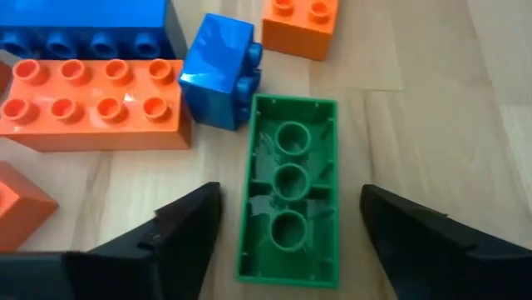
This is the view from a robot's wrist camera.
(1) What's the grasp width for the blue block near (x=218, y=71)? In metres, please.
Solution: Around 0.027 m
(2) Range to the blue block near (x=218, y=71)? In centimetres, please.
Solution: Around 8.9 cm
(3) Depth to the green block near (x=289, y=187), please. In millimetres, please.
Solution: Around 91 mm
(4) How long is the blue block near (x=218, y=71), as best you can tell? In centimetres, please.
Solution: Around 4.0 cm
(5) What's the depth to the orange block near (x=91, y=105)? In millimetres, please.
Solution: Around 94 mm
